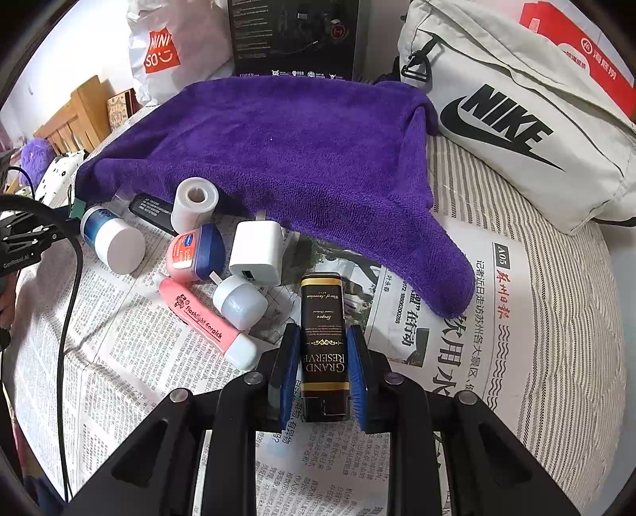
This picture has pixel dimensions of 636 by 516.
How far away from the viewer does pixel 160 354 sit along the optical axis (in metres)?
0.114

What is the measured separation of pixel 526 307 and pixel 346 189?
0.476 feet

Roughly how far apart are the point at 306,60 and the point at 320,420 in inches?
16.98

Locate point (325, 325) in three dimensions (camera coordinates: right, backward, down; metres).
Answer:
(0.001, -0.115, 0.027)

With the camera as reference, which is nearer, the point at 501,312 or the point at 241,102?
the point at 501,312

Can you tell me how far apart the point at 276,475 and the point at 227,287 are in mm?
95

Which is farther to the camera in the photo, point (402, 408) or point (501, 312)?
point (501, 312)

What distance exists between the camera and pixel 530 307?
124mm

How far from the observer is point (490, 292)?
0.438ft

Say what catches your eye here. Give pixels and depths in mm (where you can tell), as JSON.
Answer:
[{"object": "small white bulb-shaped bottle", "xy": [240, 301], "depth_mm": 113}, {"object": "white charger cube", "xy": [256, 252], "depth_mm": 121}, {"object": "white roll", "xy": [195, 204], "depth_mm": 130}, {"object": "pink tube", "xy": [202, 317], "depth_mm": 117}, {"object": "grey Nike bag", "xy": [516, 118]}]

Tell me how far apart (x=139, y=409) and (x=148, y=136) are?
0.303 meters

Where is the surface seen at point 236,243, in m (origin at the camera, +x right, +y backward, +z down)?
(-0.047, -0.125, -0.014)

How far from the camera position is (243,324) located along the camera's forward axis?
115mm

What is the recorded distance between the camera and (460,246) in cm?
15.1

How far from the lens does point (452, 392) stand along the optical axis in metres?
0.108

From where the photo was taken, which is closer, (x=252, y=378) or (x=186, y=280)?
(x=252, y=378)

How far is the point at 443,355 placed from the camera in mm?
119

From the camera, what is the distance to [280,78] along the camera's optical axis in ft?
0.784
